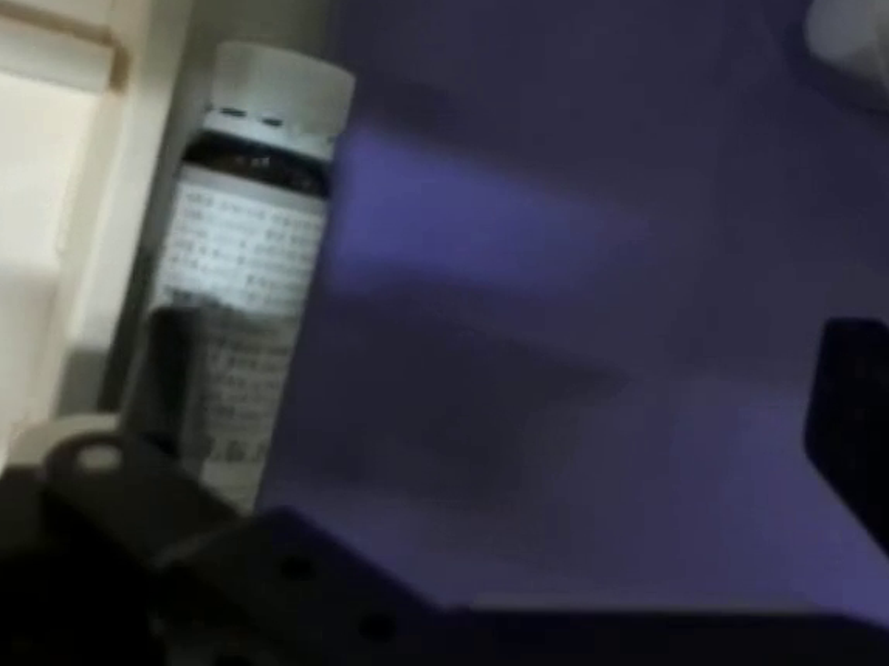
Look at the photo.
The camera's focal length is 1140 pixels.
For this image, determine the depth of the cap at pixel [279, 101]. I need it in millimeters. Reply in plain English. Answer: Seen from the camera, the cap at pixel [279, 101] lies at a depth of 167 mm.
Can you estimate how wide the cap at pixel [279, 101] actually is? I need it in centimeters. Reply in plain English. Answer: Edge to edge, the cap at pixel [279, 101] spans 1.4 cm.
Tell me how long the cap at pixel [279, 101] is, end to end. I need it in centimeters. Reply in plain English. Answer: Tip to tip, the cap at pixel [279, 101] measures about 2.1 cm.
